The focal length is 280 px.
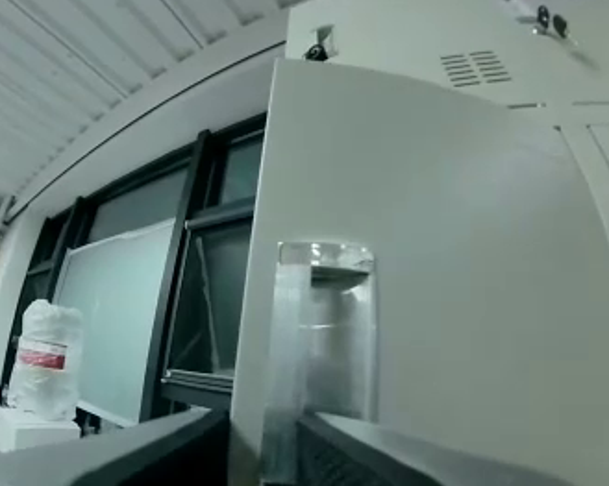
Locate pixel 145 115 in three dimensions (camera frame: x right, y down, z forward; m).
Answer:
(-1.041, -0.891, 1.631)

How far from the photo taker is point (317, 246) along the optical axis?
0.129 metres

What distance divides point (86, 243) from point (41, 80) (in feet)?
4.853

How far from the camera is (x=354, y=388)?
0.393 feet

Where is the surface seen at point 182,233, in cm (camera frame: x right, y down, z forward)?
(-62.9, -5.6, 135.9)

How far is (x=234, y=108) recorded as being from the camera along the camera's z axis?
62.66 inches

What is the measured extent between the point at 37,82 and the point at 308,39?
7.776 ft

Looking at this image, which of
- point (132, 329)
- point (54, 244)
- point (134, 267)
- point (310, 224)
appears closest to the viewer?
point (310, 224)

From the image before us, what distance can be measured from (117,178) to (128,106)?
0.673m

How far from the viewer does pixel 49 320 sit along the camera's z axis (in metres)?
0.791

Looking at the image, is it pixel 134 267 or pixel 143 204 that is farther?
pixel 143 204

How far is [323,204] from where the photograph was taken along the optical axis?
0.137 metres

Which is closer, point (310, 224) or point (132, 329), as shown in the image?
point (310, 224)

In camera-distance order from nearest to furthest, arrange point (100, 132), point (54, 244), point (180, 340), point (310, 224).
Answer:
1. point (310, 224)
2. point (180, 340)
3. point (100, 132)
4. point (54, 244)

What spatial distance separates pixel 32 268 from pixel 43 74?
2.117 m

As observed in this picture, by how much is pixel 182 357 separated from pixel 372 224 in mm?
1326

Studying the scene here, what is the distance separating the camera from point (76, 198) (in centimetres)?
228.0

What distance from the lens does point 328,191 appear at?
0.457 feet

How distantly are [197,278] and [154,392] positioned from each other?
600 mm

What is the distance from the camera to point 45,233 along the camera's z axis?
8.226 feet

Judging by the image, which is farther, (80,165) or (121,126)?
(80,165)

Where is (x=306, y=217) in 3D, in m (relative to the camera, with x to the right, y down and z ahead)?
(0.001, -0.012, 0.133)

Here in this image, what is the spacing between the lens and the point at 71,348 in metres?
0.842
